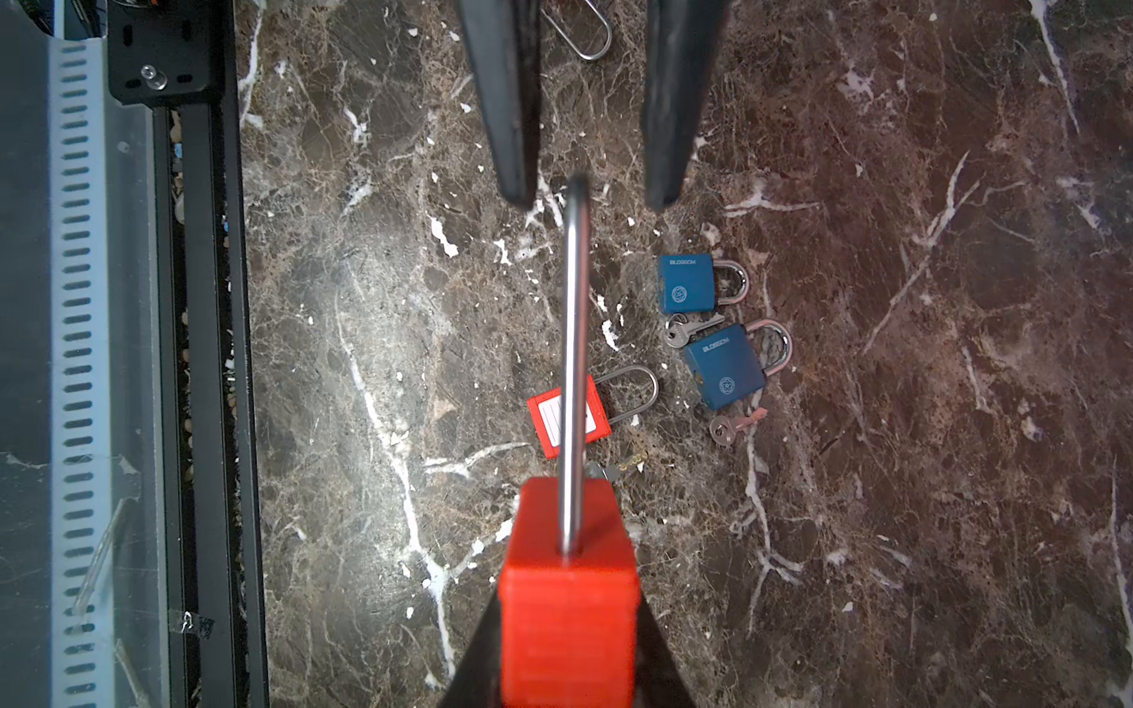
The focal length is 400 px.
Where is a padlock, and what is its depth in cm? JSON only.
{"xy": [686, 274], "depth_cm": 27.2}
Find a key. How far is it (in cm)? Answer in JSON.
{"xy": [726, 426], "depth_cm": 27.4}
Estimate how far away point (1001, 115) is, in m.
0.304
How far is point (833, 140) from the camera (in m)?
0.299
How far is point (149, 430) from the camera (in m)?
0.264
